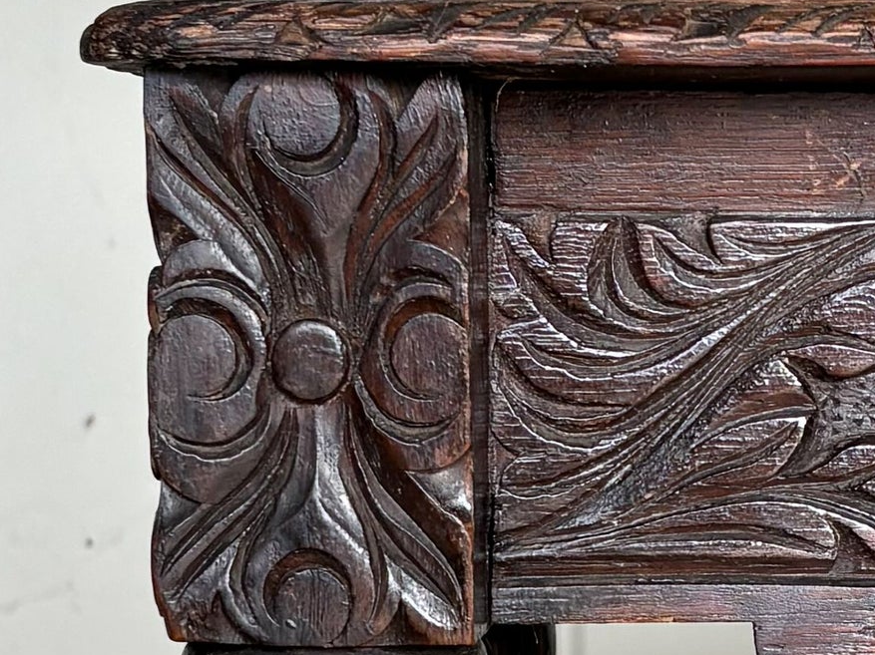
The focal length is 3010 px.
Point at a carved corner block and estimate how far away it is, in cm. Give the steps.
Location: (310, 360)
Edges: (302, 75), (319, 645)
Apparent size = √((319 - 302)² + (645 - 75)²) = 570 px
Actual size ≈ 12.5 cm
Distance from the camera = focal length × actual size / apparent size = 3010 × 12.5 / 570 = 66.0 cm
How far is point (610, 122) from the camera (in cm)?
65.8
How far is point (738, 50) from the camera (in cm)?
62.7
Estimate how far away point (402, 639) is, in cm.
67.0
